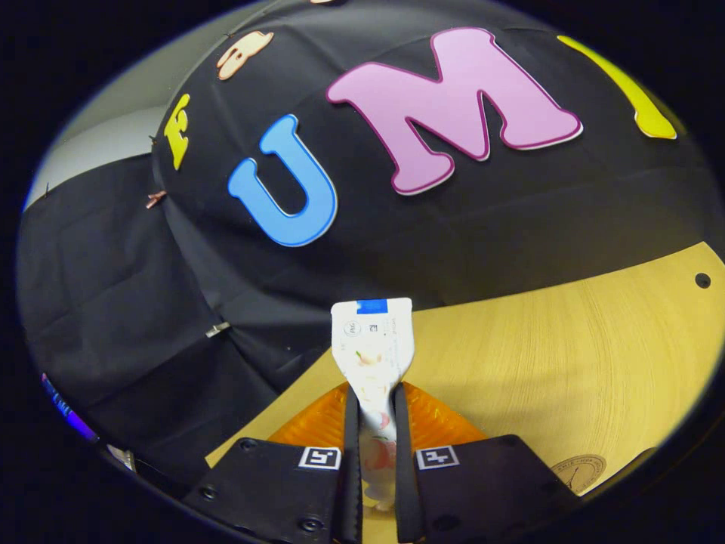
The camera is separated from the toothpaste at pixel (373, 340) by 12.5 centimeters.
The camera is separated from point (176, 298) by 76.5 centimeters.
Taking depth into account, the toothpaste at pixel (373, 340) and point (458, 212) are 40.5 centimeters apart.
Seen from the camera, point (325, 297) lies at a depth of 70.8 centimeters.
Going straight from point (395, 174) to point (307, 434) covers 47.2 centimeters.
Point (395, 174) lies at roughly 43.8 centimeters from the camera.
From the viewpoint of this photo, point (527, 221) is 38.7 centimeters away.
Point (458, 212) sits 44.0 centimeters from the camera.
